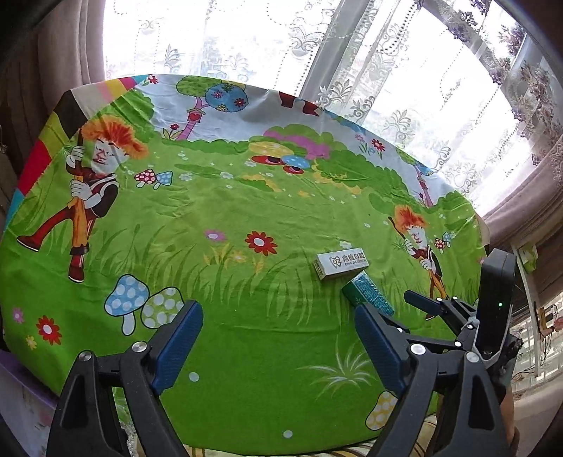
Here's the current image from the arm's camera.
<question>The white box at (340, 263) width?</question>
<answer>1.2 in</answer>
